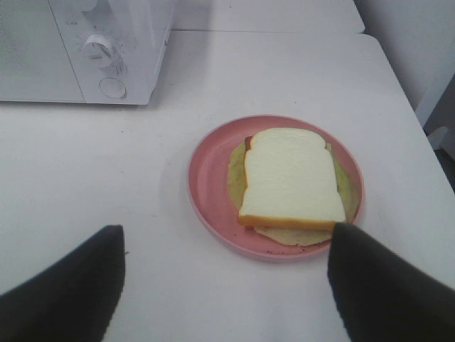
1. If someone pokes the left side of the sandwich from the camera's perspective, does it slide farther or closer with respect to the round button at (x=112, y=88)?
farther
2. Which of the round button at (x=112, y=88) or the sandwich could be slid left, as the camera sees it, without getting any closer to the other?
the round button
